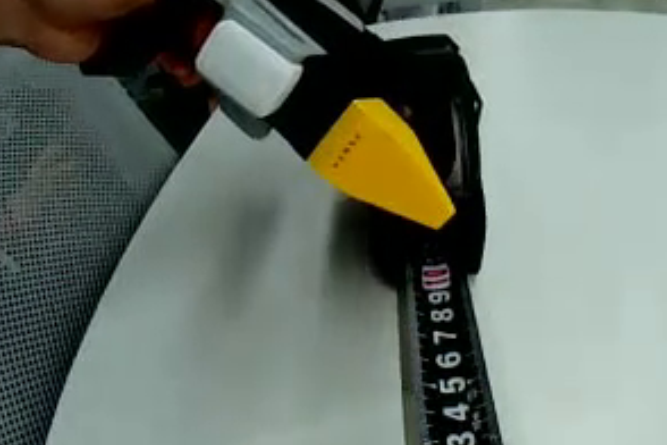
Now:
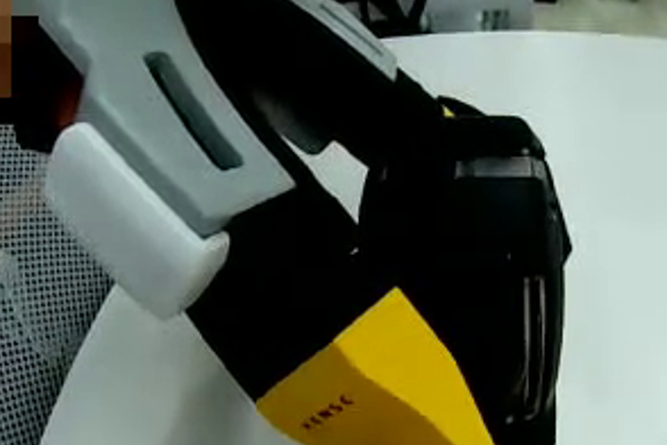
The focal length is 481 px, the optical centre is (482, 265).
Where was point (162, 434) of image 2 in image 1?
[199, 289]
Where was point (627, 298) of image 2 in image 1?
[543, 172]
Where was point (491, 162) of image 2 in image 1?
[426, 54]
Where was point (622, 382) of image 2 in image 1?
[539, 218]
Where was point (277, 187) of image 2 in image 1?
[313, 53]
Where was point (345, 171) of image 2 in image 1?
hidden
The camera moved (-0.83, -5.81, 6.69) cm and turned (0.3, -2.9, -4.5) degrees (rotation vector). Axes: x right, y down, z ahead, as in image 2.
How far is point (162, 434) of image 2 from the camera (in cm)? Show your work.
Match in image 1: (199, 289)
Lens distortion: too large to triangulate
Depth by eye ≈ 13.6 cm
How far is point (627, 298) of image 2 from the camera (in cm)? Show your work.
Match in image 1: (543, 172)
Lens distortion: small
Corrected for the turn = (543, 172) rotated by (-0.3, 2.9, 4.5) degrees = (575, 180)
Shift in y = 180 - 298 = -118 px
Pixels from centre = 180 - 265 = -85 px
Depth = (focal length × move down - pixels from centre × move ahead) / shift = (481 × (-5.81) - (-85) × 6.69) / (-118) = (-2794.61 - (-568.65)) / (-118) = -2225.96 / (-118) = 18.9 cm
